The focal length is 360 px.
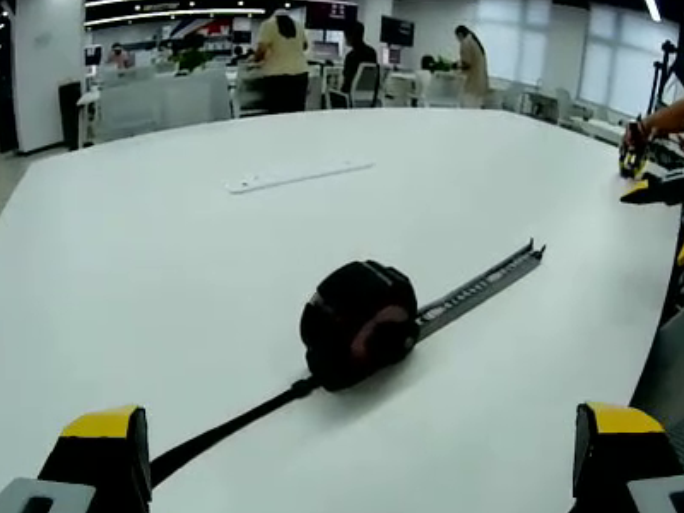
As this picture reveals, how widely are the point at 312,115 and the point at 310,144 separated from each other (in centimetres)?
37.3

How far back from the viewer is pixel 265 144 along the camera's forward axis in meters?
0.802

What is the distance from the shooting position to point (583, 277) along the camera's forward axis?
381 mm

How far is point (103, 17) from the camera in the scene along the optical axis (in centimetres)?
483.5

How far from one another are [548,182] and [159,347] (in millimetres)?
772

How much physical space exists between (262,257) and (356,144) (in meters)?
0.515

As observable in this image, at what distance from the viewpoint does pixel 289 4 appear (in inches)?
223.08

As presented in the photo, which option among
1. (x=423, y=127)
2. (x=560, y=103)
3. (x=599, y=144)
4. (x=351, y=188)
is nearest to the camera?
(x=351, y=188)

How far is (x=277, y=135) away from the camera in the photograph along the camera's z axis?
86.5cm

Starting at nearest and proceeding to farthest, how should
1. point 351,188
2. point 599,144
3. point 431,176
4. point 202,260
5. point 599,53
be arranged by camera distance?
point 202,260 < point 351,188 < point 431,176 < point 599,144 < point 599,53

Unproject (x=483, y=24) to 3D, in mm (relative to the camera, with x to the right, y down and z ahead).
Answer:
(2506, -4260, 5306)

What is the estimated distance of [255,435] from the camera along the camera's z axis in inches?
8.66

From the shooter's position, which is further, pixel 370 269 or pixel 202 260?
pixel 202 260

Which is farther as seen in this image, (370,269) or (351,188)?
(351,188)

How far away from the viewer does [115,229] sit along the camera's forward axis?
1.449ft

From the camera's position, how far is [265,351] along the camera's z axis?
0.287 m

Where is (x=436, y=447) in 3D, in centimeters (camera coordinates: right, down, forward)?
(6.0, 12.9, 21.4)

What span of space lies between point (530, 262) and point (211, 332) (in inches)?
14.40

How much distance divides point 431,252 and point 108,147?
2.869ft

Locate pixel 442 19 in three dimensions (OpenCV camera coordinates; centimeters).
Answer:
(183.3, -456.5, 572.2)

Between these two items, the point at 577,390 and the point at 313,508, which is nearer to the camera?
the point at 313,508

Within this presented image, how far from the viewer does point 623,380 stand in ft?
0.791

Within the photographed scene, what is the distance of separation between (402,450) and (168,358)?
0.195 m
